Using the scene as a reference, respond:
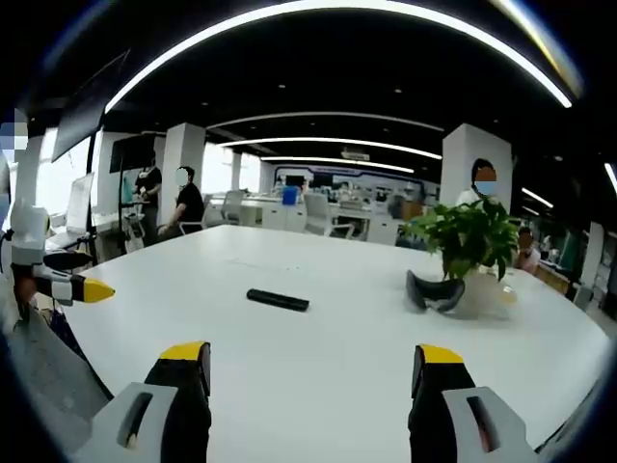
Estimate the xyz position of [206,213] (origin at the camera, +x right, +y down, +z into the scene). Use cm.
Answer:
(-126.6, -42.4, 223.7)

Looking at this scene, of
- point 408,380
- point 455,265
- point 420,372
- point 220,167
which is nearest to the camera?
point 420,372

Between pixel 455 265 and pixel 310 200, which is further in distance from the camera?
pixel 310 200

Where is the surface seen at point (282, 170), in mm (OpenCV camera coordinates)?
(-673, -1929, 4734)

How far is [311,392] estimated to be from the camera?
0.751 ft

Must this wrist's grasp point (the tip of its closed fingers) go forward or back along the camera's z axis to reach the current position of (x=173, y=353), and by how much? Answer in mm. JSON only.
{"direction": "back", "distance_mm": 48}

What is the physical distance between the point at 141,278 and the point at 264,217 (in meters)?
2.522

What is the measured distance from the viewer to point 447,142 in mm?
2438

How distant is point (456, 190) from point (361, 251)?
2.415m

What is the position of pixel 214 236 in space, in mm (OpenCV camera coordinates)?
(-506, -61, 990)

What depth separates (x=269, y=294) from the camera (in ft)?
1.523

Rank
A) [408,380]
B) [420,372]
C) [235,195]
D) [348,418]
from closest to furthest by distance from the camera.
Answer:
[420,372], [348,418], [408,380], [235,195]

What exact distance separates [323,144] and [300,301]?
4.817 m

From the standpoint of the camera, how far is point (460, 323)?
1.232ft

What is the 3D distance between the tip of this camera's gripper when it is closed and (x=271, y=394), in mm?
178

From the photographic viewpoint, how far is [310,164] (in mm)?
4669

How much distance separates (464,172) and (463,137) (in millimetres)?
536

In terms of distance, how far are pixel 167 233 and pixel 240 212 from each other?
118.6cm

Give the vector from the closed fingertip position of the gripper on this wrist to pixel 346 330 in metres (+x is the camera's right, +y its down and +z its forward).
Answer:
(0.060, 0.107, 0.247)

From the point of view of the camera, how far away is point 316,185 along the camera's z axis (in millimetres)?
4667

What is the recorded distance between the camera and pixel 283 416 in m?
0.185

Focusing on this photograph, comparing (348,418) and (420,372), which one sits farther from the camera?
(348,418)

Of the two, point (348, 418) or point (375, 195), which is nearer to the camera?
point (348, 418)

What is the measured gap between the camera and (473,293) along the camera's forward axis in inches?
15.45

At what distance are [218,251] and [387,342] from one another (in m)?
0.698

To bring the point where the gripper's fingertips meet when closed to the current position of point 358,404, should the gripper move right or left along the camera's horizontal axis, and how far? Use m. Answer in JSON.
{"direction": "right", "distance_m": 0.053}

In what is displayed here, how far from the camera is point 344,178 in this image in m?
4.592
